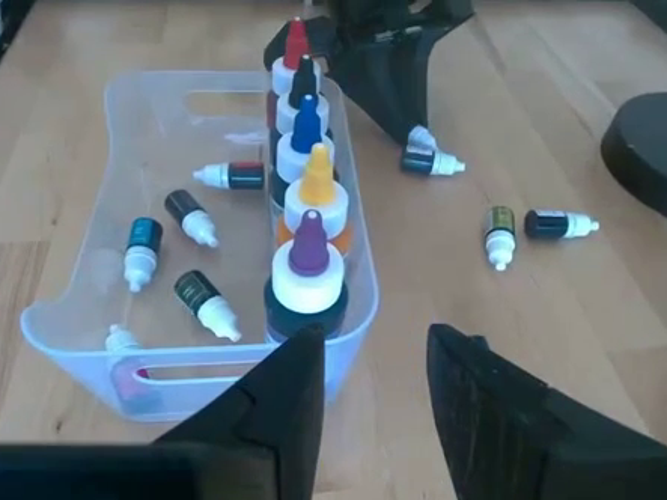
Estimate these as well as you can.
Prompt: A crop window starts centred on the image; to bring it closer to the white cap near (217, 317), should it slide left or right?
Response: left

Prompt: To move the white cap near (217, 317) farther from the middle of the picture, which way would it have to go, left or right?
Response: left

